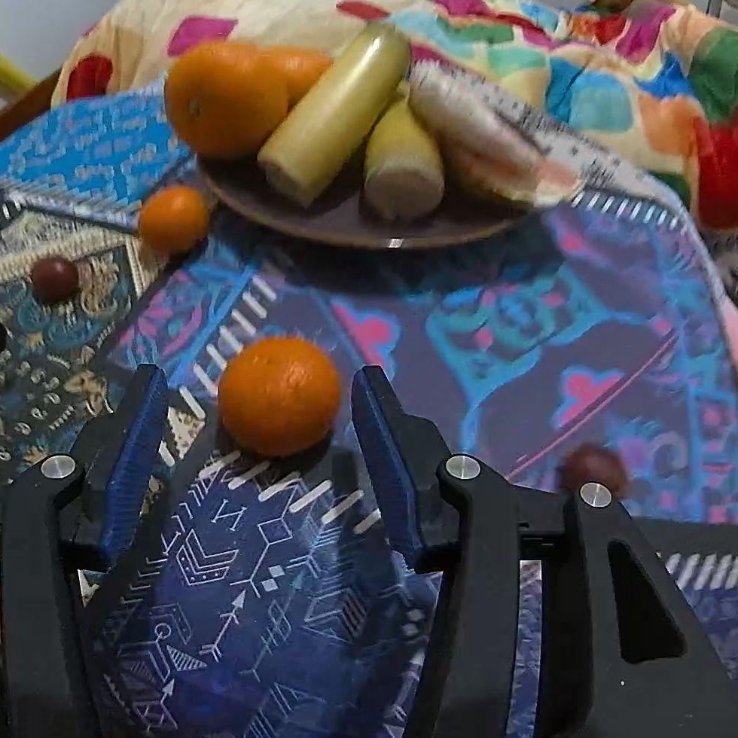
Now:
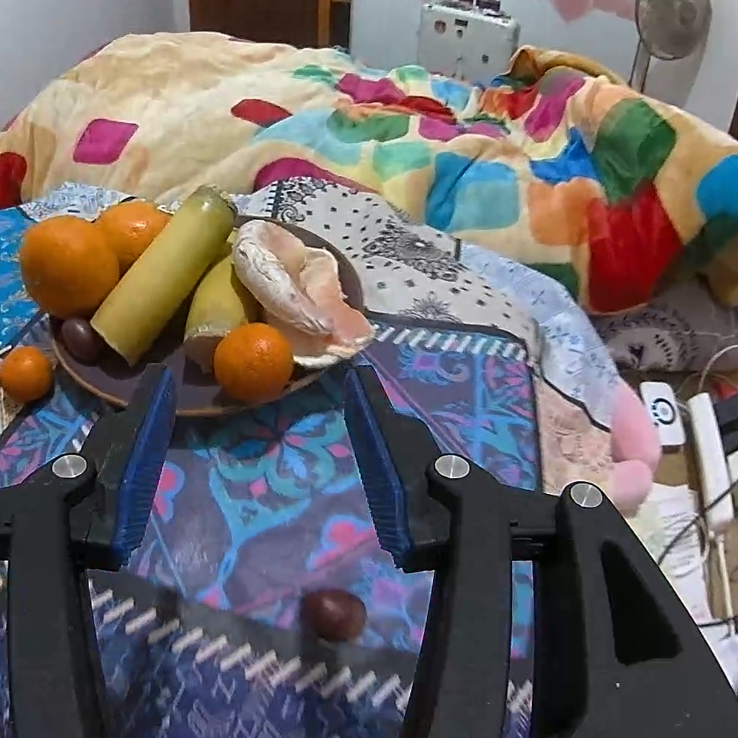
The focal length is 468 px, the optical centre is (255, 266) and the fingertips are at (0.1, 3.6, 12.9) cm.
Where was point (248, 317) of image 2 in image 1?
[438, 156]
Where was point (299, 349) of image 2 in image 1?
[505, 186]
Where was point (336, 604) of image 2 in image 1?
[600, 462]
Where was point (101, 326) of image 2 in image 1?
[279, 152]
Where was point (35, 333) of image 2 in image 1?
[175, 184]
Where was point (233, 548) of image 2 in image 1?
[472, 407]
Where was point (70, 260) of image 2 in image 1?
[238, 79]
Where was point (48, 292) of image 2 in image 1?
[206, 119]
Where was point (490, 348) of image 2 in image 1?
[658, 218]
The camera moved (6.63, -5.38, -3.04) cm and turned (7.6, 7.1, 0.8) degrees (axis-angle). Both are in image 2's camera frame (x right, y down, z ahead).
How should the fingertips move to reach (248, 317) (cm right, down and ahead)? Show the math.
Match in image 1: (438, 156)
Lens distortion: too large to triangulate
Depth ≈ 24.2 cm
Right of the camera = (x − centre x) × depth / focal length = (248 − 255) × 24.2 / 468 = -0.4 cm
Down from the camera = (y − centre y) × depth / focal length = (317 − 266) × 24.2 / 468 = 2.6 cm
From the fingertips = (right, down, depth) − fingertips = (-0.4, 2.6, 24.2) − (0.1, 3.6, 12.9) = (-0.5, -1.0, 11.3) cm
Between the fingers? no
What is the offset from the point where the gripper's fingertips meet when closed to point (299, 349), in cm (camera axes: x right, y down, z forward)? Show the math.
Match in image 1: (505, 186)
Lens distortion: too large to triangulate
Depth ≈ 22.7 cm
Right of the camera = (x − centre x) × depth / focal length = (299 − 255) × 22.7 / 468 = 2.1 cm
Down from the camera = (y − centre y) × depth / focal length = (349 − 266) × 22.7 / 468 = 4.0 cm
From the fingertips = (right, down, depth) − fingertips = (2.1, 4.0, 22.7) − (0.1, 3.6, 12.9) = (2.0, 0.4, 9.8) cm
Between the fingers? no
